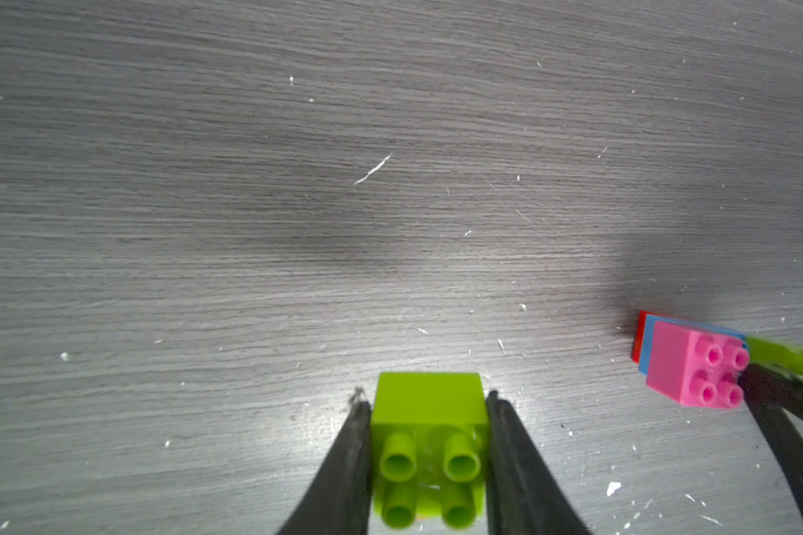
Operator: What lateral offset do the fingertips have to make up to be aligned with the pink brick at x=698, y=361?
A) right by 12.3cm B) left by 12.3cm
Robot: A
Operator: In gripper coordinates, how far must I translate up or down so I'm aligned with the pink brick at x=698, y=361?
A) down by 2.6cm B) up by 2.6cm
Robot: A
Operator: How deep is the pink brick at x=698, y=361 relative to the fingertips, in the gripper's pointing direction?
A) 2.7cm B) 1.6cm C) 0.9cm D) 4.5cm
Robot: D
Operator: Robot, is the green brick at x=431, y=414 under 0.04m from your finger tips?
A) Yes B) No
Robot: A
